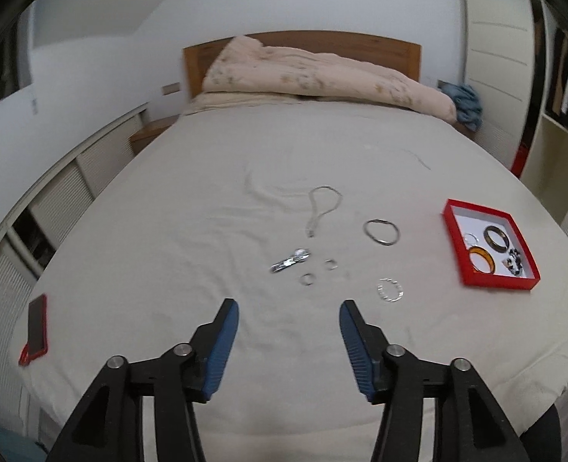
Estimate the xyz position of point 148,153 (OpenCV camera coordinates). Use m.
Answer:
(-0.586, -0.341, 0.864)

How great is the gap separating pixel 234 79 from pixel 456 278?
147.2cm

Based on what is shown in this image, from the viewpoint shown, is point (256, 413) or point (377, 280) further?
point (377, 280)

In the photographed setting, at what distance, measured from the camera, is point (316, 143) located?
74.1 cm

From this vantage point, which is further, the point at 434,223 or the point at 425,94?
the point at 425,94

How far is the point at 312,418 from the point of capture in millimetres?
201

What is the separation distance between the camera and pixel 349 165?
619mm

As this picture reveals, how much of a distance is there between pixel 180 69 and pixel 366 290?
204.1 centimetres

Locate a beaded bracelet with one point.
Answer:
(515, 265)

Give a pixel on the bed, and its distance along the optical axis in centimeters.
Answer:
(245, 166), 64.2 centimeters

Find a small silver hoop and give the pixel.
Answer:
(471, 237)

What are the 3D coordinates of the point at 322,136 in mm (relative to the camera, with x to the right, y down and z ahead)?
(137, -339, 791)

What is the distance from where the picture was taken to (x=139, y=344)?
27.3 centimetres

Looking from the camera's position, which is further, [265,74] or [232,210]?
[265,74]

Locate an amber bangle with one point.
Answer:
(482, 259)

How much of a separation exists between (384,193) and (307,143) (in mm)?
352

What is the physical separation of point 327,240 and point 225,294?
0.20 m

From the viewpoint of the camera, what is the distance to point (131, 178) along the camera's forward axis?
697mm

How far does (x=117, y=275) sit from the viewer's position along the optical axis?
1.228 feet

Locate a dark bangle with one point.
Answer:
(496, 239)

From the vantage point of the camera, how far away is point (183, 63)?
4.627 ft

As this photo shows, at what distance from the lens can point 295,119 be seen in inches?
38.74
